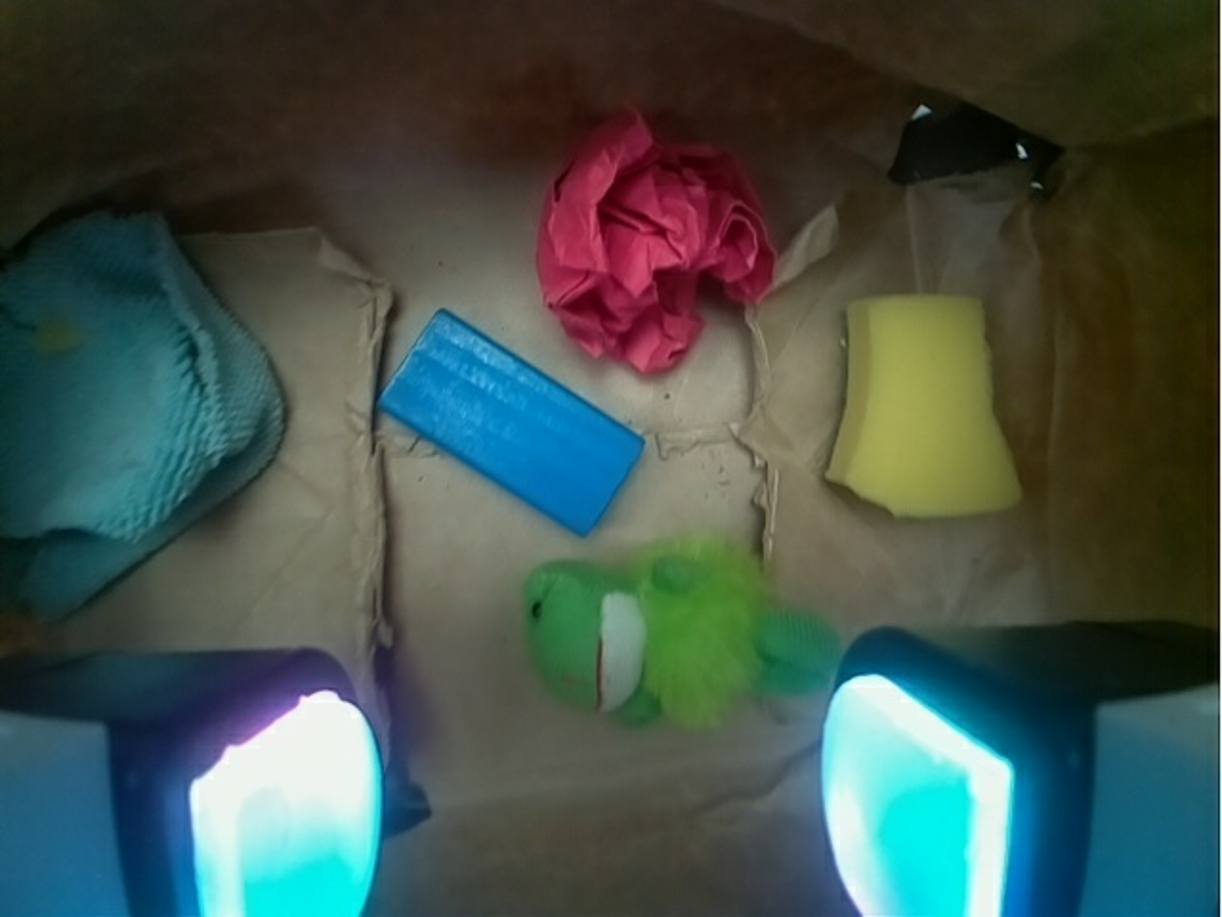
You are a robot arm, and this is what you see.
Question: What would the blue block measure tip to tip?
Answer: Maybe 6.2 centimetres.

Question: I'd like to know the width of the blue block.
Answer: Around 2.9 centimetres, I'd say.

